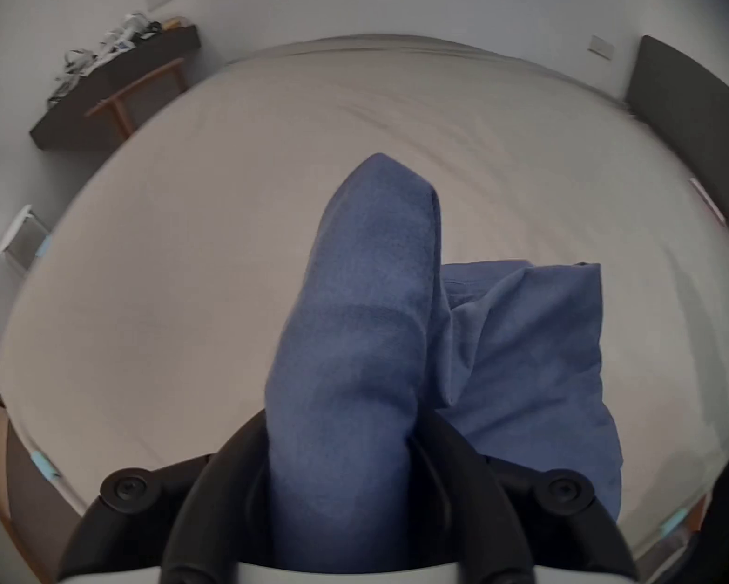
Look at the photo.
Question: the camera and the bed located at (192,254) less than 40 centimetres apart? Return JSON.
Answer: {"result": true}

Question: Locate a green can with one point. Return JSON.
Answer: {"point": null}

